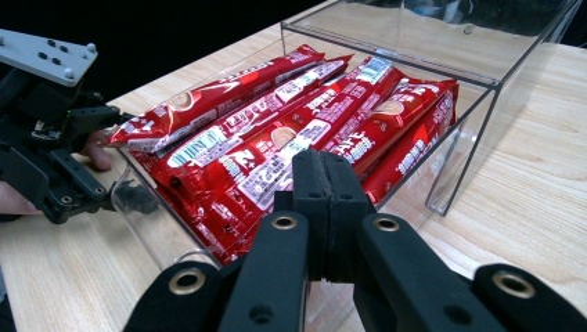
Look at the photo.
Operator: Give me the width of the red sachet at 180,115, please.
Robot: 1.9 centimetres
Operator: What's the depth to the red sachet at 180,115?
a: 9.0 centimetres
b: 28.7 centimetres
c: 16.0 centimetres
d: 51.3 centimetres
Robot: c
